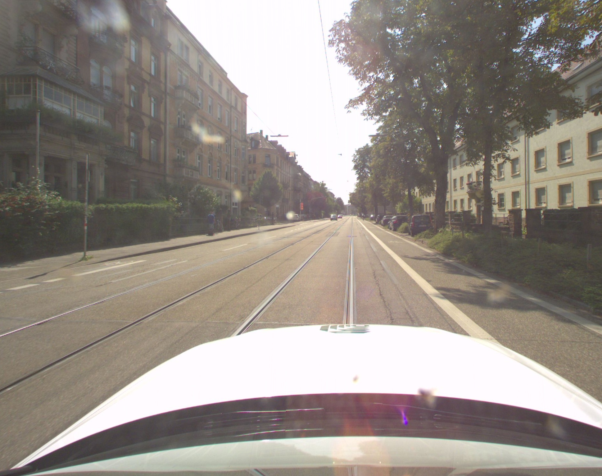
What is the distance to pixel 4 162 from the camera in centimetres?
1638

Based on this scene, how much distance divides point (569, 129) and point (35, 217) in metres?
28.7

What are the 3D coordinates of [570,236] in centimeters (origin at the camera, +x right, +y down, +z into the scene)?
(1097, -1, 1092)

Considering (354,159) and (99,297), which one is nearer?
(99,297)

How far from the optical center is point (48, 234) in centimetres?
1251

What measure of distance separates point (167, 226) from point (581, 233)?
2057 centimetres

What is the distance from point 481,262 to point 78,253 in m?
14.5

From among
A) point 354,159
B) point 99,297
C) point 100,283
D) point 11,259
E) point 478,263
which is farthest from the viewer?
point 354,159

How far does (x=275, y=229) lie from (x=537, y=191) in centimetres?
2497

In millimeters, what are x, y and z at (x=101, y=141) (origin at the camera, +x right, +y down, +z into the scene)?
(-11529, -5689, 18964)

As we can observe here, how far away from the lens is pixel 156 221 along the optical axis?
1823 cm

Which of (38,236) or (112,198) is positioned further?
(112,198)

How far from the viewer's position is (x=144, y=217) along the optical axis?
680 inches

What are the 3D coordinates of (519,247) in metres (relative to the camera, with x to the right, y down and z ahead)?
(6.30, 0.30, 7.96)

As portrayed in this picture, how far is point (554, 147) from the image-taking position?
1933cm

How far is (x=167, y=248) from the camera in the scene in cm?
1493

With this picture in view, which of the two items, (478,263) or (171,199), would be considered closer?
(478,263)

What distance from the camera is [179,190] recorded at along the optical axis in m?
23.5

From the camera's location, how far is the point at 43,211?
38.6 feet

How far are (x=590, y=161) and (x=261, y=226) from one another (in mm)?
30315

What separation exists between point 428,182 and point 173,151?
77.5 feet

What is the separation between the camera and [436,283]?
21.2ft

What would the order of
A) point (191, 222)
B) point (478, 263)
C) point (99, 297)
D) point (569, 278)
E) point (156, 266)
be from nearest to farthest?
point (569, 278)
point (99, 297)
point (478, 263)
point (156, 266)
point (191, 222)
